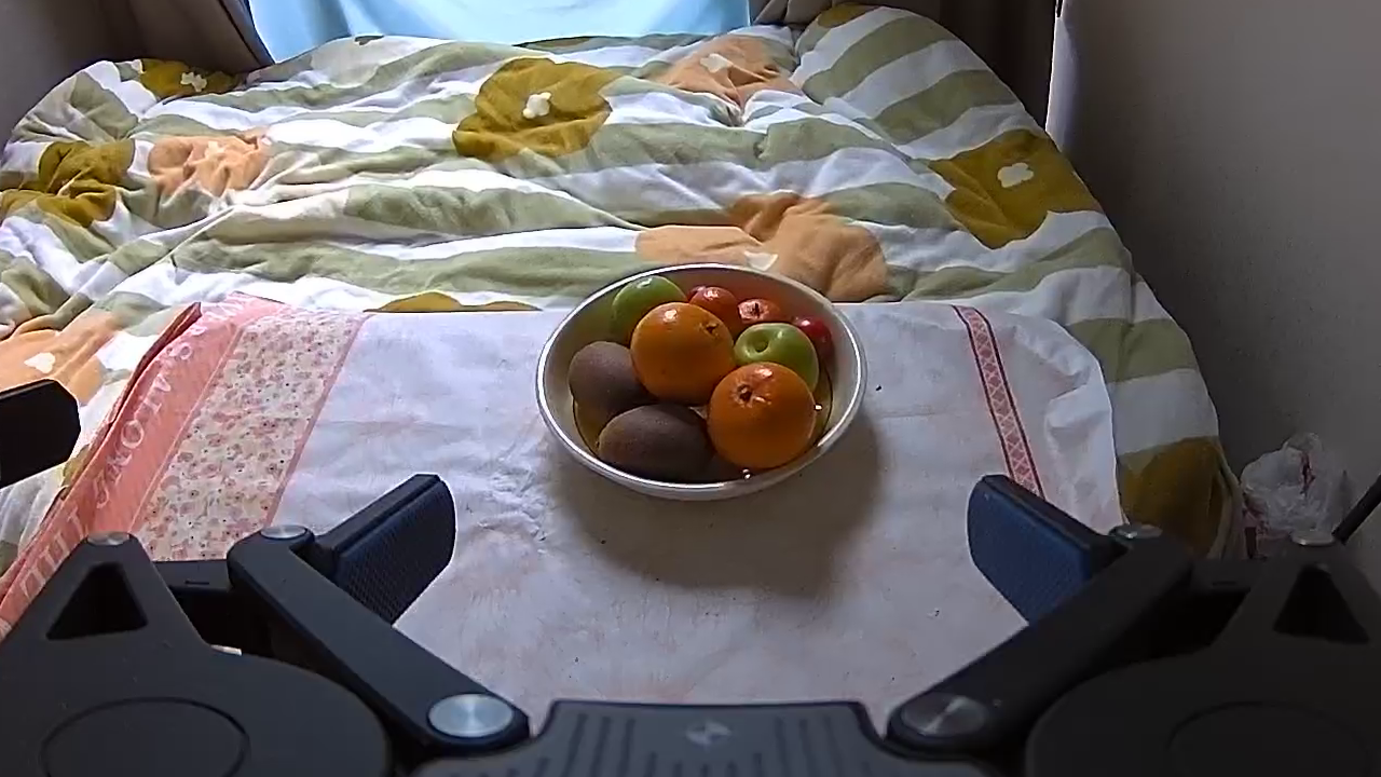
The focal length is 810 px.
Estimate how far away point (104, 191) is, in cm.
104.1
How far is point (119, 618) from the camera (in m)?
0.070
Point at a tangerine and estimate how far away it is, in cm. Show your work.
Location: (683, 352)
Opposite edges: (648, 391), (711, 313)
Span in the image = √((711 - 648)² + (391 - 313)²) = 100 px
Real span ≈ 5.7 cm
Depth = focal length × real span / span in the image = 810 × 5.7 / 100 = 46.2 cm
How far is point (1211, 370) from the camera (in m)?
0.983
